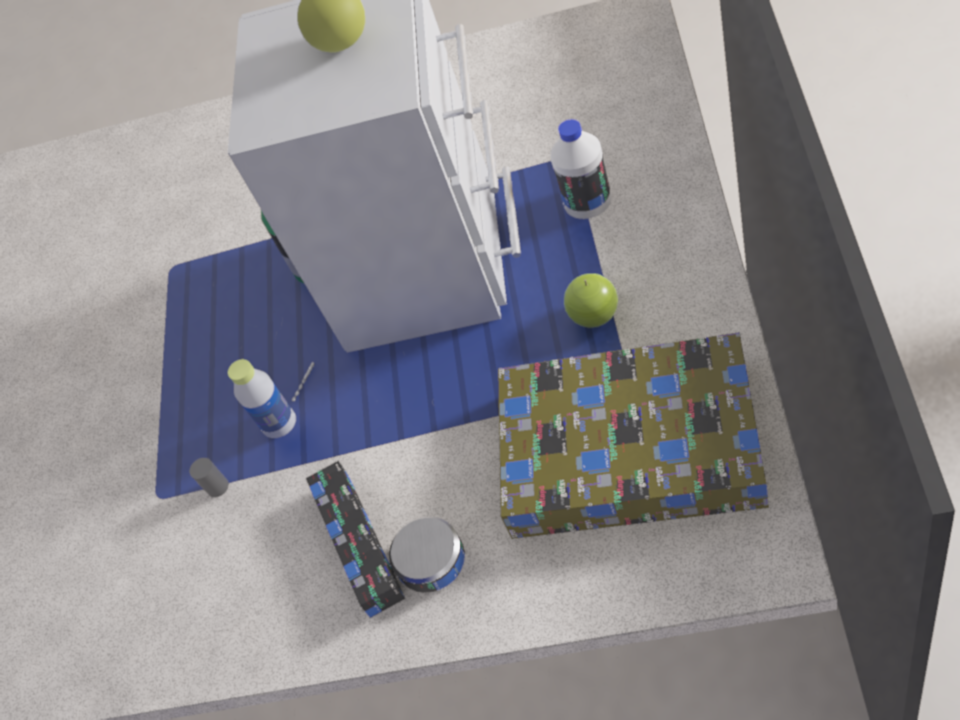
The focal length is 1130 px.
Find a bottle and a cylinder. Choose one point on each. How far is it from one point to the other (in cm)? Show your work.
Bottle: pixel (580, 171), depth ≈ 151.1 cm
Cylinder: pixel (209, 477), depth ≈ 143.4 cm
Difference in the image plane ≈ 62.3 cm
Depth difference = 151.1 - 143.4 = 7.7 cm
Total distance = sqrt(difference in the image plane^2 + depth difference^2) = sqrt(62.3^2 + 7.7^2) = 62.8 cm
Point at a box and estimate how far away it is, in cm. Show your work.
Position in the image: (628, 438)
Opposite edges: (500, 450), (754, 420)
Apparent size = sqrt((754 - 500)^2 + (450 - 420)^2) = 256 px
Physical size ≈ 29.3 cm
Depth = focal length * physical size / apparent size = 1130 * 29.3 / 256 = 129.3 cm
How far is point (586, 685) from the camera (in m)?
2.030
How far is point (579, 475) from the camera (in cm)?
128.7
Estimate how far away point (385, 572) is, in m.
1.301
